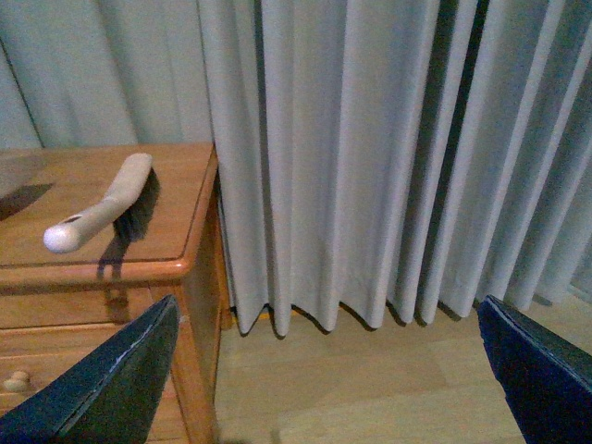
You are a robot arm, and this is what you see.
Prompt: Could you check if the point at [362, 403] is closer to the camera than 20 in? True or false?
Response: false

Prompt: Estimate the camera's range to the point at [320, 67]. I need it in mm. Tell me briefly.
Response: In camera coordinates, the point at [320, 67] has a depth of 677 mm.

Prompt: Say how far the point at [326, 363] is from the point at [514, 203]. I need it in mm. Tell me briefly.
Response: As the crow flies, the point at [326, 363] to the point at [514, 203] is 590 mm.

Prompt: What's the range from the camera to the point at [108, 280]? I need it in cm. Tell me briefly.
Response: The point at [108, 280] sits 40.3 cm from the camera.

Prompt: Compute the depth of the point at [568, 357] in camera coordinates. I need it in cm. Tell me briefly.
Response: The estimated depth of the point at [568, 357] from the camera is 7.4 cm.

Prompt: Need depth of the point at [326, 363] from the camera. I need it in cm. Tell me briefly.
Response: Relative to the camera, the point at [326, 363] sits at a depth of 89.4 cm.

